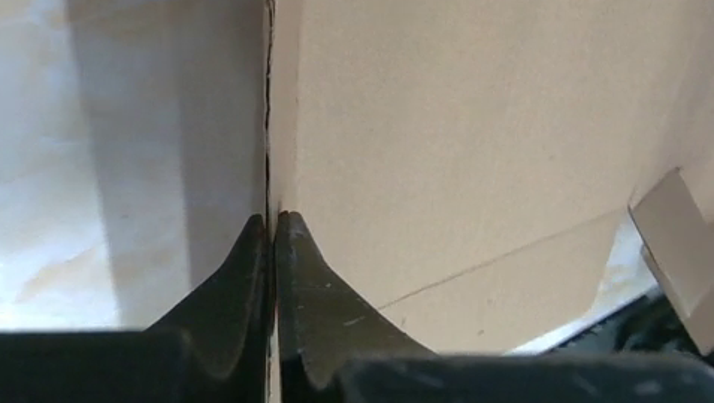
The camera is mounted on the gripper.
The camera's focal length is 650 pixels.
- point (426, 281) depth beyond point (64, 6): 14.7 centimeters.
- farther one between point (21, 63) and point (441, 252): Point (441, 252).
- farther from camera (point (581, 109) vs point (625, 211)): Point (625, 211).
